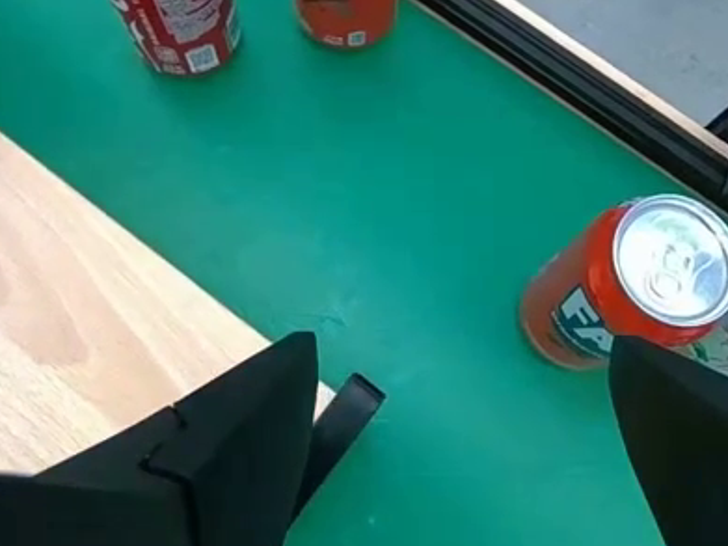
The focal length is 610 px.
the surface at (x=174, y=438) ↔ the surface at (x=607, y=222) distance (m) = 0.22
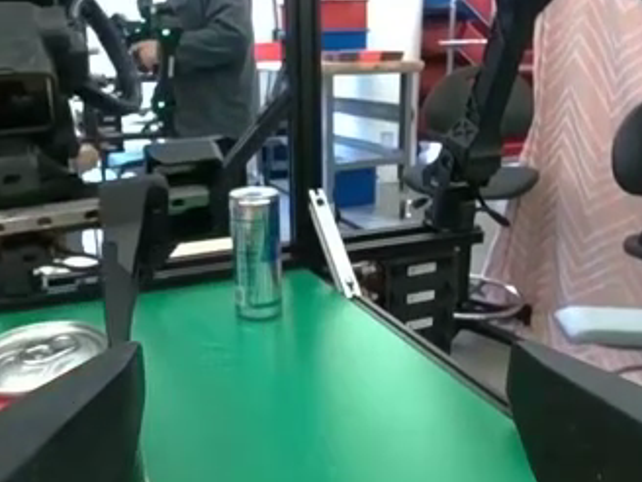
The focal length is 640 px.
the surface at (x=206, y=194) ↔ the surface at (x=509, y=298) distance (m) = 3.00
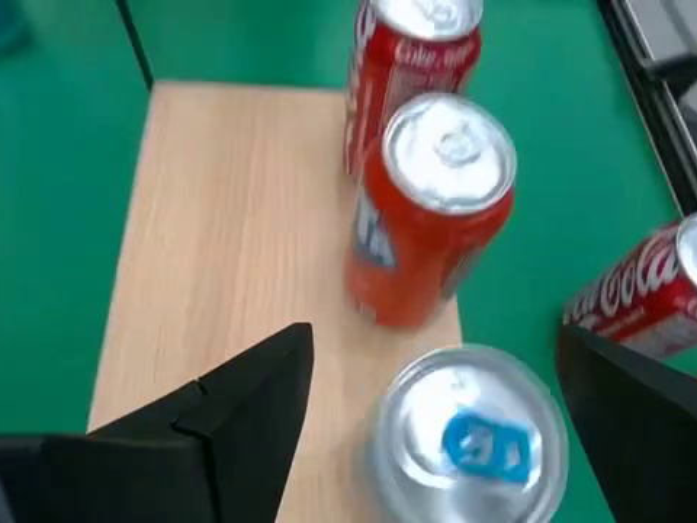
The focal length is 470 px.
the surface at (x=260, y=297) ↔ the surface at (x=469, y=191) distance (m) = 0.15
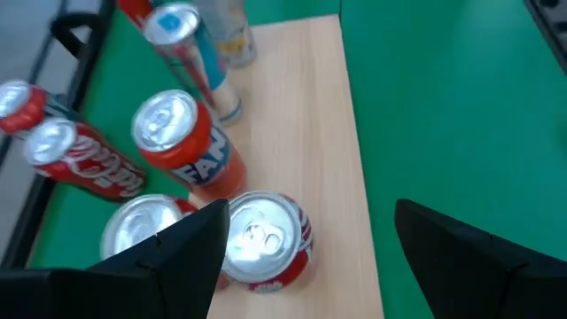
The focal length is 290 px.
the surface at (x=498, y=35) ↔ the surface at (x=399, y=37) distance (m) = 0.14
